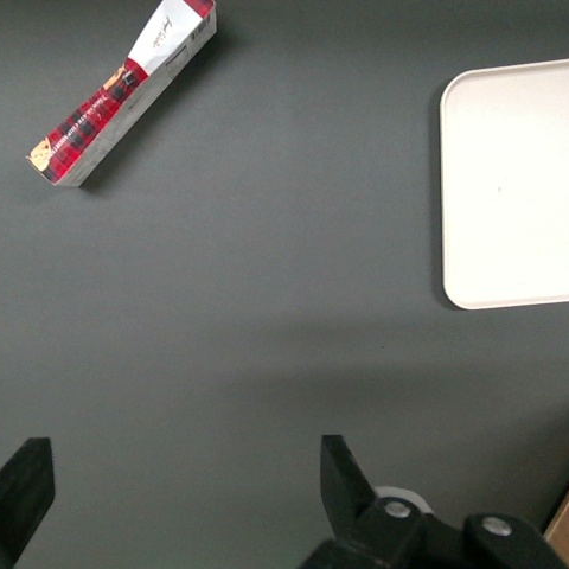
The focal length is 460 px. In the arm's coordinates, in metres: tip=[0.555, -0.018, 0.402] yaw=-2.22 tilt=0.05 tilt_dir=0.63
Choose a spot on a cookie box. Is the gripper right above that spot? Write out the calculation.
Cookie box: pixel (126, 96)
Spot straight below the gripper: (221, 285)
Gap right in the image ≈ -0.088 m
Gap up in the image ≈ 0.197 m
Image right, in the arm's axes = (cos(yaw), sin(yaw)) = (cos(-2.22), sin(-2.22)) = (-0.605, -0.797)
Image up, in the arm's axes = (-sin(yaw), cos(yaw)) = (0.797, -0.605)
Move = gap right · image right + gap up · image up = -0.088 · (-0.605, -0.797) + 0.197 · (0.797, -0.605) = (0.210, -0.049) m
New position = tip + move = (0.555, -0.018) + (0.210, -0.049) = (0.765, -0.067) m
Length of the move = √(0.210² + (-0.049)²) = 0.216 m
Lined up (within 0.02 m)? 0.216 ≥ 0.02, so no
